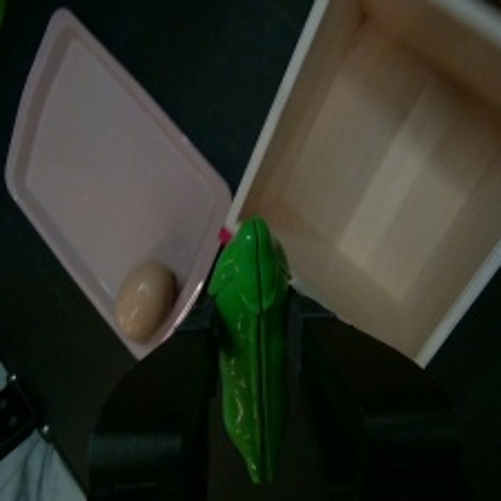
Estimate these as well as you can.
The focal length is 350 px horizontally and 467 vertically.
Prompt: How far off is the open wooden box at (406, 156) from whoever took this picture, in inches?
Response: About 9.1 inches.

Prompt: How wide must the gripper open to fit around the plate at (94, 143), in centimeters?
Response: About 23.7 centimeters.

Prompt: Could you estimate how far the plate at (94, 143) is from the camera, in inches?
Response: About 12.9 inches.

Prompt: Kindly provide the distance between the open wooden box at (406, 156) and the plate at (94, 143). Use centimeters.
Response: About 26.7 centimeters.

